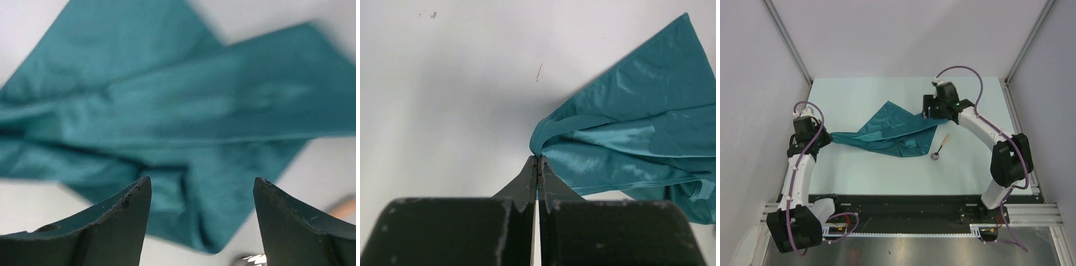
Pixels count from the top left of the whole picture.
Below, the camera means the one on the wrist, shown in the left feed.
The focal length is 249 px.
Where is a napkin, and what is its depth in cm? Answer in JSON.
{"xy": [188, 114], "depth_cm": 27.6}
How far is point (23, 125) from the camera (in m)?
0.34
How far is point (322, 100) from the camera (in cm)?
24.7
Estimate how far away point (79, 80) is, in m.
0.32
